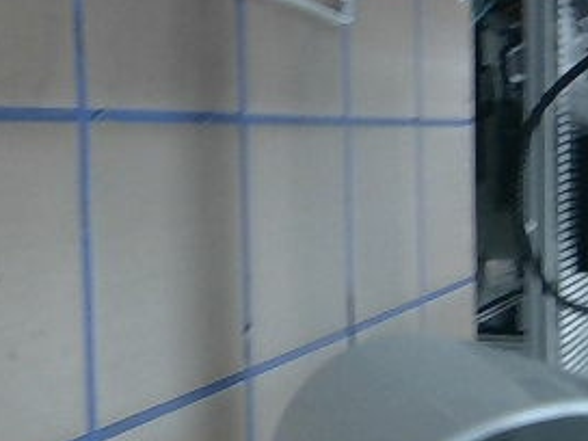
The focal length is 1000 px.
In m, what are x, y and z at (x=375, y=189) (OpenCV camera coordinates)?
(0.097, -0.038, 1.226)

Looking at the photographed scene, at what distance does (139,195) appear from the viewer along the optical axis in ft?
2.604

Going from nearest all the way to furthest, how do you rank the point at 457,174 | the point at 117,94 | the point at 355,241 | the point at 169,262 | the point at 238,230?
the point at 117,94
the point at 169,262
the point at 238,230
the point at 355,241
the point at 457,174

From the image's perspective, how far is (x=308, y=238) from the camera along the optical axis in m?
1.068

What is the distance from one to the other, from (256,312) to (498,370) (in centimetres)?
81.1

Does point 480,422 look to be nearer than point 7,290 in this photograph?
Yes

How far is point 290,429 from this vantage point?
0.185 m

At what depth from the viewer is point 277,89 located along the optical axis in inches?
39.40

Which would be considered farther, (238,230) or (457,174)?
(457,174)

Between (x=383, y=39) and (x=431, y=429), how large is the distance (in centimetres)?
114.0

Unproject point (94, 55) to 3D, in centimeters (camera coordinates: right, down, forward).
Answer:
(-15.0, -12.5, 74.4)

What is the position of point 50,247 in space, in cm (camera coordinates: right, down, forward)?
(-17.2, 1.9, 69.7)

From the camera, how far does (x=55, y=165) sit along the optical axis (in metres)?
0.702

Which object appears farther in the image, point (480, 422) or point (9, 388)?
point (9, 388)

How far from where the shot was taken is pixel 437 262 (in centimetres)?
142.9

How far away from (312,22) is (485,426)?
96.3cm

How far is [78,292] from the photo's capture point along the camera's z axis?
726 millimetres

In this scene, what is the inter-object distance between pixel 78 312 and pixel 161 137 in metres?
0.174

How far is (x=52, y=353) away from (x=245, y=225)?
290mm

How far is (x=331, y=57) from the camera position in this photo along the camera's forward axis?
1114 millimetres

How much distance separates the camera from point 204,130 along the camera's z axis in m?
0.881

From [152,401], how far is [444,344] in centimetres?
65.2

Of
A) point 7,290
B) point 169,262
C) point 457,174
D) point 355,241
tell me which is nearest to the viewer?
point 7,290
